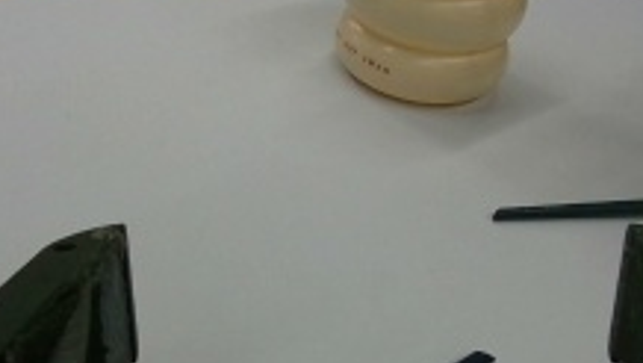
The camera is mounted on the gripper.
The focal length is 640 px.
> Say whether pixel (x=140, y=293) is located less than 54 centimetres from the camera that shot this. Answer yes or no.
Yes
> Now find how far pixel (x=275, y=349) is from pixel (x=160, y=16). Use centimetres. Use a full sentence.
The actual distance between pixel (x=160, y=16) and pixel (x=275, y=349) is close to 26.8 centimetres.
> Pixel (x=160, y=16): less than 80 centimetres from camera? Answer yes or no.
Yes
